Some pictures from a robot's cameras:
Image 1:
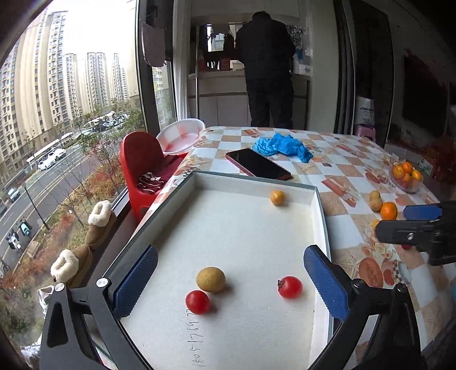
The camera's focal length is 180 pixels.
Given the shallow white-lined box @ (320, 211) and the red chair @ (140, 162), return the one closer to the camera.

The shallow white-lined box.

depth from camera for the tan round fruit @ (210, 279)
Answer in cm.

Approximately 14.5 centimetres.

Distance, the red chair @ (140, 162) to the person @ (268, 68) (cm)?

Approximately 106.8 centimetres.

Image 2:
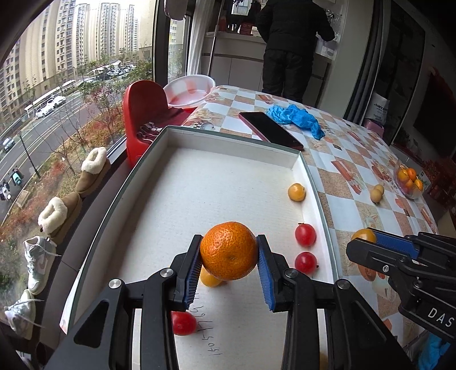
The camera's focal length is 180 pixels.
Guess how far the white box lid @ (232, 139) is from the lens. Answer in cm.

Approximately 25.0 centimetres.

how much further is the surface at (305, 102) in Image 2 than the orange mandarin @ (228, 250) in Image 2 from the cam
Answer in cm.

Approximately 132.1 centimetres.

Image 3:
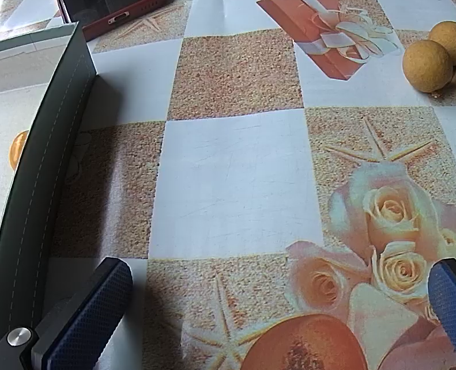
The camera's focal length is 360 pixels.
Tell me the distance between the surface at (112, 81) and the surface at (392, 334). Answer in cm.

Approximately 17.9 centimetres.

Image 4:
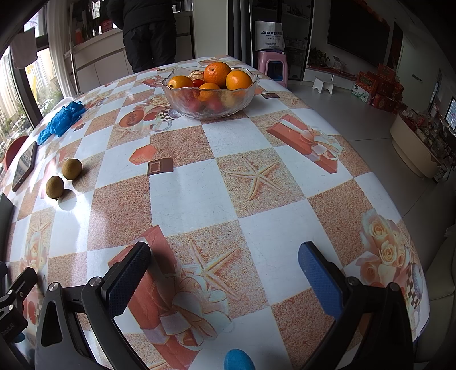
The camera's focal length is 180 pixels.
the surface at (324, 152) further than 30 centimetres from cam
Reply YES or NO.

NO.

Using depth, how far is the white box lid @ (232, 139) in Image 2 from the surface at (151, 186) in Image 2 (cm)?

Approximately 13.2 centimetres.

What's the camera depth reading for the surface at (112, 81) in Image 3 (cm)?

Approximately 18.4 centimetres.

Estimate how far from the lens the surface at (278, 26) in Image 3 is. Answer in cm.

Approximately 19.1 centimetres.

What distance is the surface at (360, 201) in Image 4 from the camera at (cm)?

Approximately 12.8 centimetres.

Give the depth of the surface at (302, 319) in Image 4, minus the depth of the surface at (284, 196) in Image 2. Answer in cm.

-14.1 centimetres.

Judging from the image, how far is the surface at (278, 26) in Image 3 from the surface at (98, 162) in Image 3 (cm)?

Approximately 12.6 centimetres.

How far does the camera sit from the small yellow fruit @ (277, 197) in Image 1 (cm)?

Approximately 26.1 centimetres.

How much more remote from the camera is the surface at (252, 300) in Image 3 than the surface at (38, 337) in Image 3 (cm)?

Approximately 4.0 centimetres.

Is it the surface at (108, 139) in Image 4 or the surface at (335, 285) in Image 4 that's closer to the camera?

The surface at (335, 285) in Image 4.

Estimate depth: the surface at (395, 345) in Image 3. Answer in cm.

Approximately 9.6 centimetres.

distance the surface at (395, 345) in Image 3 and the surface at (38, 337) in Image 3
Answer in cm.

Approximately 10.3 centimetres.

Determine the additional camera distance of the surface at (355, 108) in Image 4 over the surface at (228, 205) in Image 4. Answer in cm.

Approximately 143.4 centimetres.

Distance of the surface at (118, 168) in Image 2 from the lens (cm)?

Approximately 81.8 centimetres.

